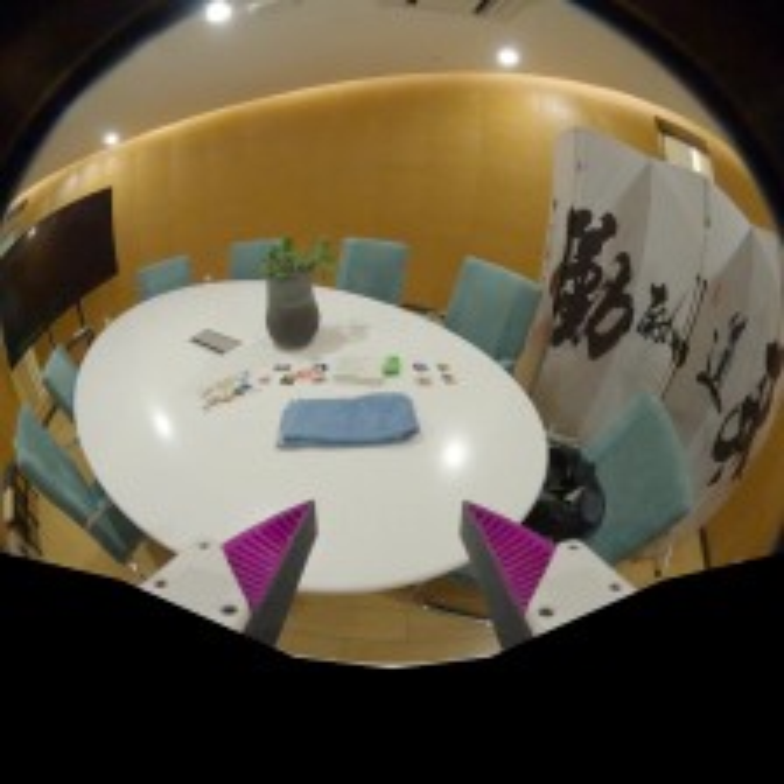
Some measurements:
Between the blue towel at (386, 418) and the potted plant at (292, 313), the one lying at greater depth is the potted plant.
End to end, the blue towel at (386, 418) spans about 35.4 cm.
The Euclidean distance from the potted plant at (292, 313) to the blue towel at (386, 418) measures 50.5 cm.
